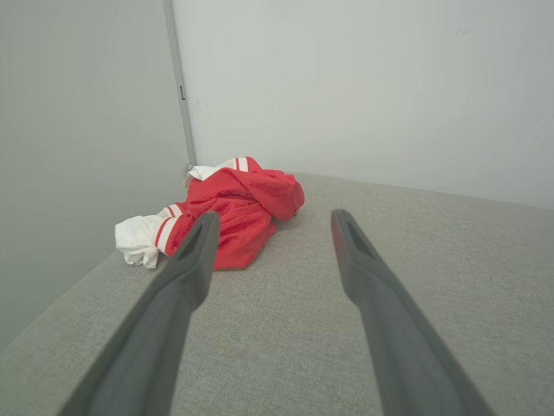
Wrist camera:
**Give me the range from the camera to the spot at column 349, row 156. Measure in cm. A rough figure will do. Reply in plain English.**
In camera coordinates, the spot at column 349, row 156 has a depth of 70 cm.

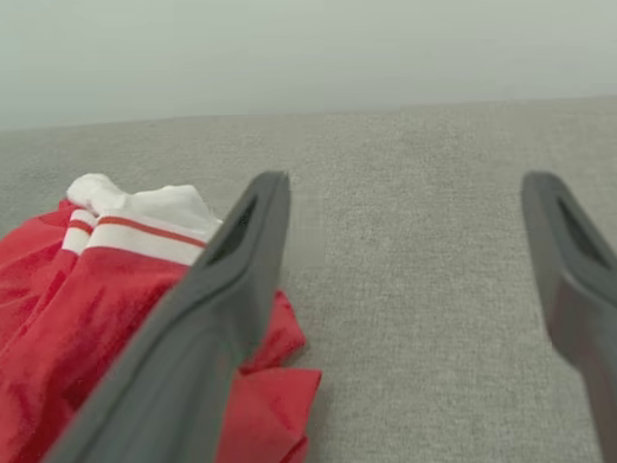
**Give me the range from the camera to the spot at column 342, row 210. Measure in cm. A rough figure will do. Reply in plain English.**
In camera coordinates, the spot at column 342, row 210 has a depth of 37 cm.

